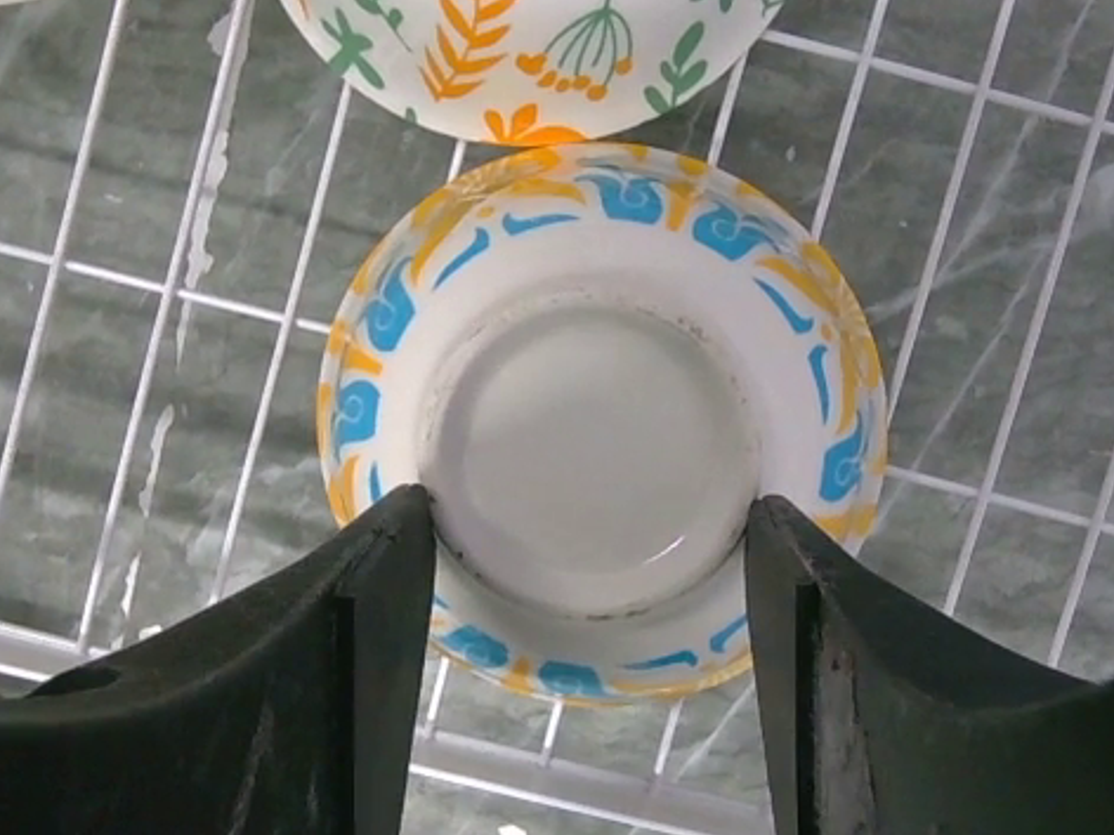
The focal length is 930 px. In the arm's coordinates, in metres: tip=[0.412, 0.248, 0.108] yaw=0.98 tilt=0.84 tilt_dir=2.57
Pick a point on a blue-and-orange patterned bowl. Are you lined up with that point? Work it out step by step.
Blue-and-orange patterned bowl: at (600, 345)
Where the gripper would land if lowered straight down: (612, 503)
Offset right in the image ~ -0.001 m
Offset up in the image ~ 0.026 m
Image right, in the arm's axes = (cos(yaw), sin(yaw)) = (cos(0.98), sin(0.98)) = (0.557, 0.830)
Image up, in the arm's axes = (-sin(yaw), cos(yaw)) = (-0.830, 0.557)
Move = offset right * image right + offset up * image up = -0.001 * (0.557, 0.830) + 0.026 * (-0.830, 0.557) = (-0.022, 0.014) m
Target = tip + move = (0.412, 0.248) + (-0.022, 0.014) = (0.390, 0.262) m
Length of the move = sqrt((-0.022)**2 + 0.014**2) = 0.026 m
Lined up (within 0.02 m)? 0.026 >= 0.02, so no
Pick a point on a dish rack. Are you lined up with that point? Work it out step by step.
Dish rack: at (652, 789)
Where the gripper would land if lowered straight down: (612, 503)
Offset right in the image ~ 0.007 m
Offset up in the image ~ -0.094 m
Image right, in the arm's axes = (cos(yaw), sin(yaw)) = (cos(0.98), sin(0.98)) = (0.557, 0.830)
Image up, in the arm's axes = (-sin(yaw), cos(yaw)) = (-0.830, 0.557)
Move = offset right * image right + offset up * image up = 0.007 * (0.557, 0.830) + (-0.094) * (-0.830, 0.557) = (0.082, -0.047) m
Target = tip + move = (0.412, 0.248) + (0.082, -0.047) = (0.494, 0.201) m
Length of the move = sqrt(0.082**2 + (-0.047)**2) = 0.095 m
Lined up (within 0.02 m)? 0.095 >= 0.02, so no
